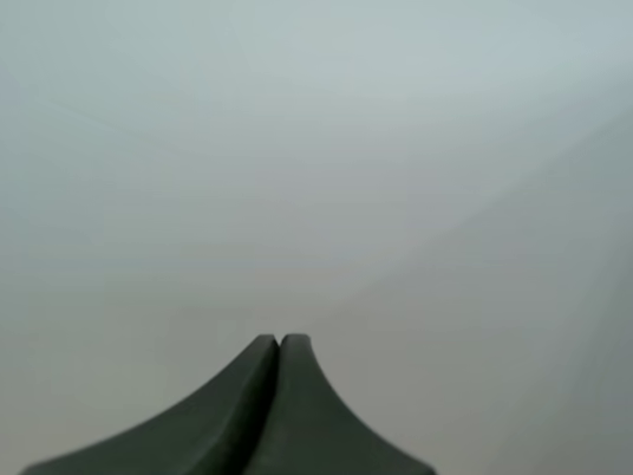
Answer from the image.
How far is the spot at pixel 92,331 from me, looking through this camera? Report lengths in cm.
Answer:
60.5cm
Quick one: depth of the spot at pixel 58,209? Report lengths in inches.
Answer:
22.8in
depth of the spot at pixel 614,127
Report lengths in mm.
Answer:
522mm
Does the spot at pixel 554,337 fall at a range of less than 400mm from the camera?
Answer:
no
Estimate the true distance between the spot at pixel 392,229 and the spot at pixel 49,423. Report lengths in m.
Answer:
0.526m
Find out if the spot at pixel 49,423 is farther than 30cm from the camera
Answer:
yes
